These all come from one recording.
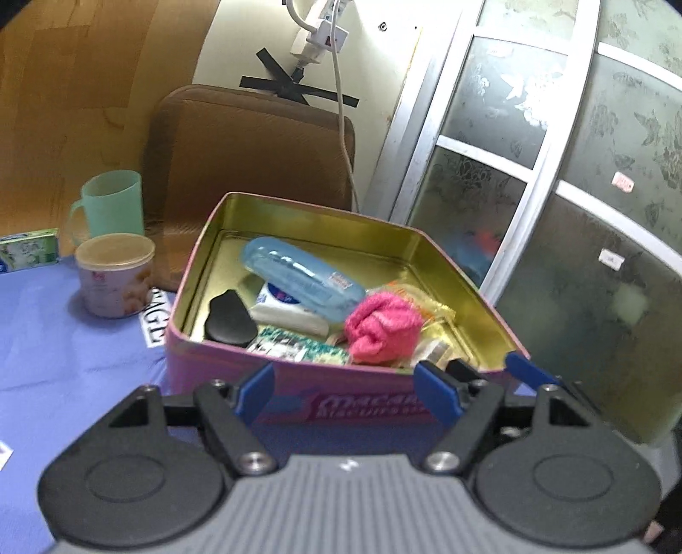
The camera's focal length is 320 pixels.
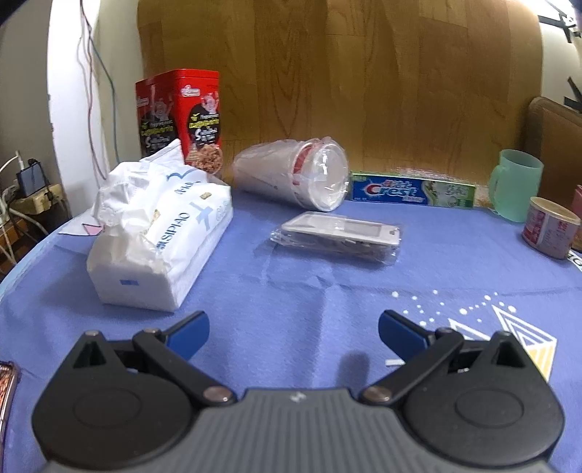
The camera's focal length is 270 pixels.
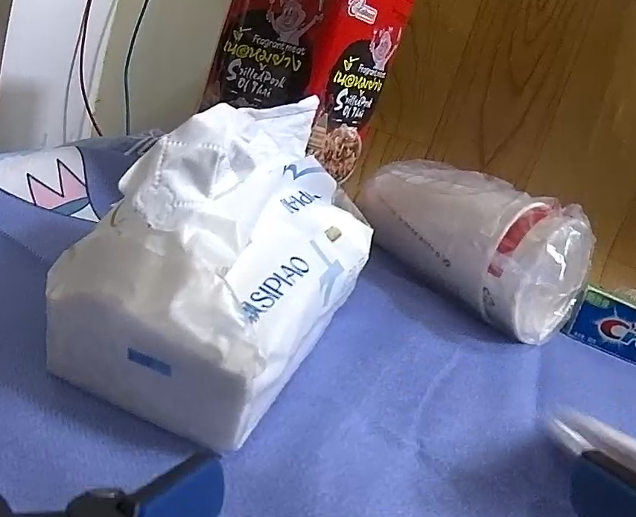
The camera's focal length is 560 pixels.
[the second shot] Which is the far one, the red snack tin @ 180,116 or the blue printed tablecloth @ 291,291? the red snack tin
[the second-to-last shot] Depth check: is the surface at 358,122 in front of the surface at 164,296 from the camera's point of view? no
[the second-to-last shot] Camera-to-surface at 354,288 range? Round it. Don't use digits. twenty centimetres
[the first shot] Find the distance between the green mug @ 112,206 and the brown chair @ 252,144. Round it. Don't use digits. twenty-two centimetres
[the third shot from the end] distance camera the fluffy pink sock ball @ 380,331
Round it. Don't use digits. twenty-seven centimetres
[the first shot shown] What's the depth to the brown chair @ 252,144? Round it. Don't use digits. forty-one centimetres
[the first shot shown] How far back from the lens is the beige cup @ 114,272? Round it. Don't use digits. twenty-two centimetres
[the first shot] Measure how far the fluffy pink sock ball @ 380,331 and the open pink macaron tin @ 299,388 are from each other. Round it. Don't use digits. ten centimetres
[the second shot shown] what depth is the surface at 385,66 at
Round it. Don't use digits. thirty-four centimetres
